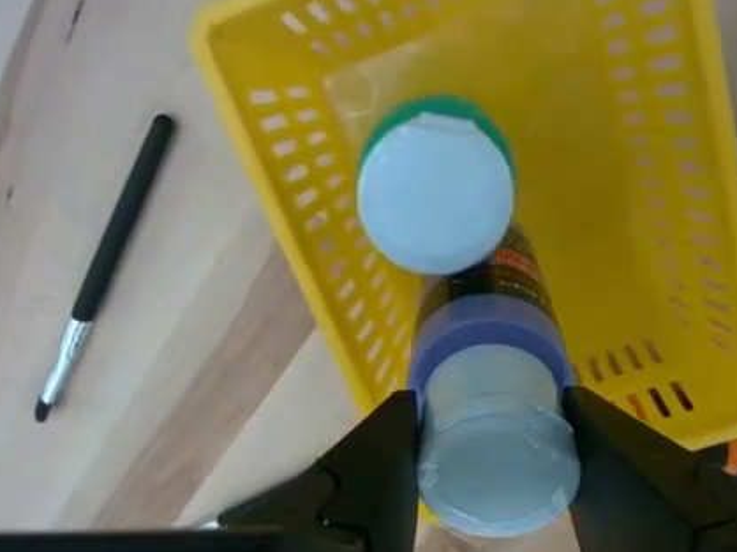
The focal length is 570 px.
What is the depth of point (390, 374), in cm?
17.5
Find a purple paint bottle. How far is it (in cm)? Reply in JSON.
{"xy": [483, 411], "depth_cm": 9.0}
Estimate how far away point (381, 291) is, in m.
0.183
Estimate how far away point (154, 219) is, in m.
0.202
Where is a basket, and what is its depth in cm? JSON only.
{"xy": [677, 208], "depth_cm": 16.4}
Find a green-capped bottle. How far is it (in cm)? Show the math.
Position in the image: (436, 187)
Opposite edges: (399, 121), (470, 265)
Size in the image = √((470 - 399)² + (265 - 121)²) = 161 px
Actual size ≈ 2.7 cm
Distance = focal length × actual size / size in the image = 570 × 2.7 / 161 = 9.6 cm
